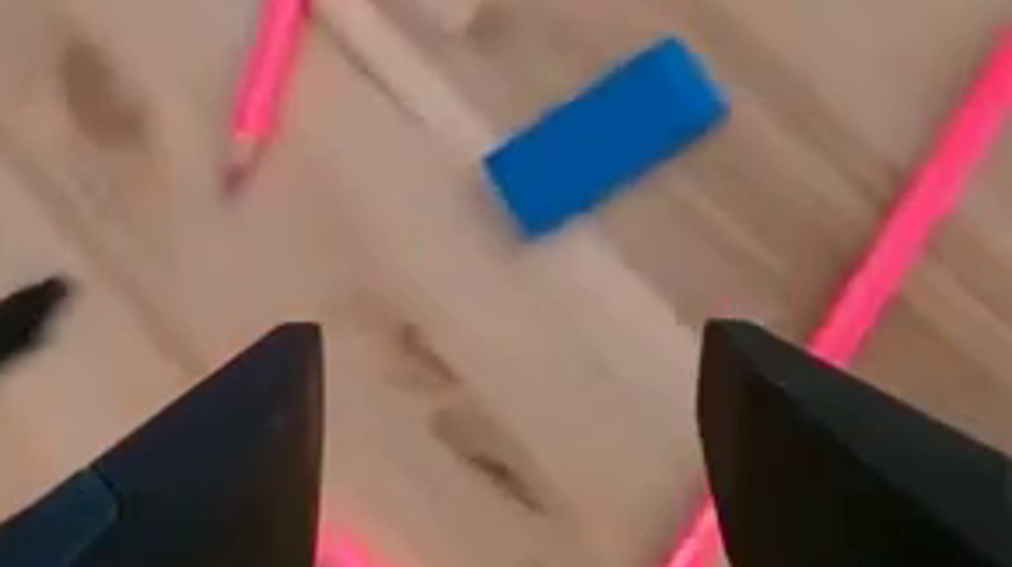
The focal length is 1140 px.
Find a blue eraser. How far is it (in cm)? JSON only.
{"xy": [607, 131], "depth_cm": 24.0}
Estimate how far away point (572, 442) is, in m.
0.245
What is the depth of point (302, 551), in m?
0.095
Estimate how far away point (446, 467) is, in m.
0.253
